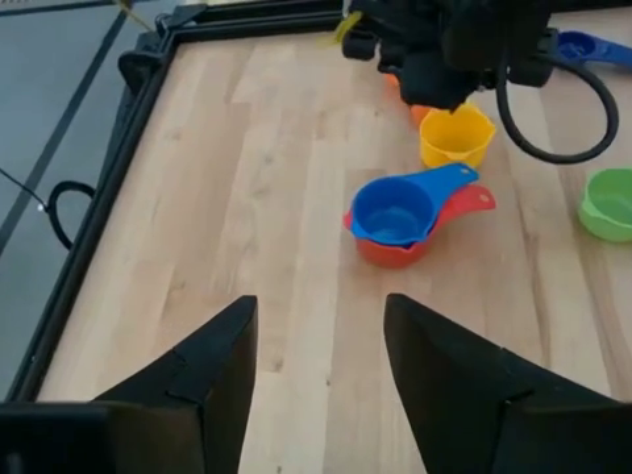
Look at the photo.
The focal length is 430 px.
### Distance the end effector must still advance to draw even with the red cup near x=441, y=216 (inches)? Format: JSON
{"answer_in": 11.6}

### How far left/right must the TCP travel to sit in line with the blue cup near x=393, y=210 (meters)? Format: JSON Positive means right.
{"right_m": 0.100}

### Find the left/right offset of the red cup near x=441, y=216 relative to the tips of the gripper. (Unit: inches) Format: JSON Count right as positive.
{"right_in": 5.4}

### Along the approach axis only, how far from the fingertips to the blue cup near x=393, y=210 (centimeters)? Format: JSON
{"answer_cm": 33.7}

